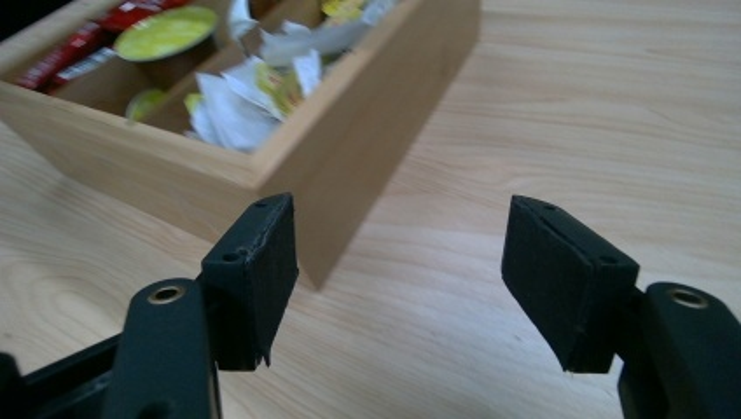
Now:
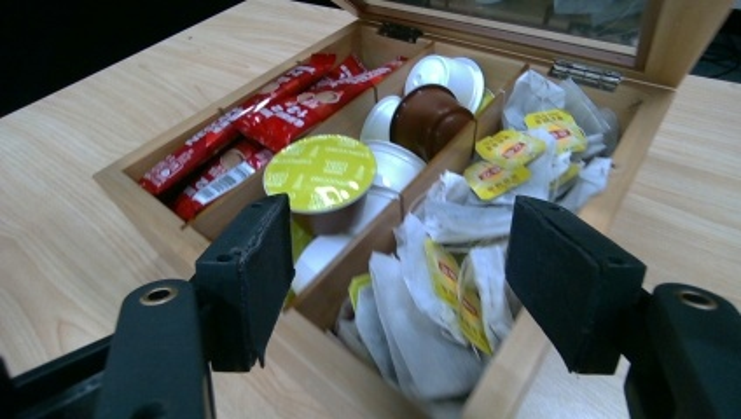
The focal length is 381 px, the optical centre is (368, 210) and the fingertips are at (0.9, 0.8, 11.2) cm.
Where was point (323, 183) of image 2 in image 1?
[169, 38]
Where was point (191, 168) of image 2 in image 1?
[60, 64]
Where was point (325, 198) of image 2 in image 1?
[169, 46]
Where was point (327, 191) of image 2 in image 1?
[171, 42]
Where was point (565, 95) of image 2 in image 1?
out of view
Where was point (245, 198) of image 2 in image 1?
[108, 72]
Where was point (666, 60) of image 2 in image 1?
out of view
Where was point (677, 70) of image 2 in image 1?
out of view
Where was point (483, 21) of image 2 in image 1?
out of view
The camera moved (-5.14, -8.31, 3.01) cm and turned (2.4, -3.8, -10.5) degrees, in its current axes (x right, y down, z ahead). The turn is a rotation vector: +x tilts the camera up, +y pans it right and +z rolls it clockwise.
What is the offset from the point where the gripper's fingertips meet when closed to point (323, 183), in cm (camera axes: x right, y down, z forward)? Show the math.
Same point in image 1: (169, 38)
Lens distortion: small
Without the rotation = (169, 38) rotated by (-2.4, 3.8, 10.5) degrees = (235, 32)
Parallax in y = 32 - 183 = -151 px
Pixels from centre = 32 - 210 = -178 px
Depth = (focal length × move down - pixels from centre × move ahead) / parallax = (381 × (-8.31) - (-178) × 3.01) / (-151) = (-3166.11 - (-535.78)) / (-151) = -2630.33 / (-151) = 17.4 cm
Right of the camera = (x - centre x) × depth / focal length = (323 - 368) × 17.4 / 381 = -2.1 cm
Down from the camera = (y - centre y) × depth / focal length = (183 - 210) × 17.4 / 381 = -1.2 cm
From the fingertips = (right, down, depth) - fingertips = (-2.1, -1.2, 17.4) - (0.9, 0.8, 11.2) = (-3.0, -2.0, 6.2) cm
Between the fingers? no
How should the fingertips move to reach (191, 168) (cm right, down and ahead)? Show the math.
Same point in image 1: (60, 64)
Lens distortion: small
Without the rotation = (60, 64) rotated by (-2.4, 3.8, 10.5) degrees = (132, 40)
Parallax in y = 40 - 168 = -128 px
Pixels from centre = 40 - 210 = -170 px
Depth = (focal length × move down - pixels from centre × move ahead) / parallax = (381 × (-8.31) - (-170) × 3.01) / (-128) = (-3166.11 - (-511.7)) / (-128) = -2654.41 / (-128) = 20.7 cm
Right of the camera = (x - centre x) × depth / focal length = (191 - 368) × 20.7 / 381 = -9.6 cm
Down from the camera = (y - centre y) × depth / focal length = (168 - 210) × 20.7 / 381 = -2.3 cm
From the fingertips = (right, down, depth) - fingertips = (-9.6, -2.3, 20.7) - (0.9, 0.8, 11.2) = (-10.5, -3.1, 9.5) cm
Between the fingers? no
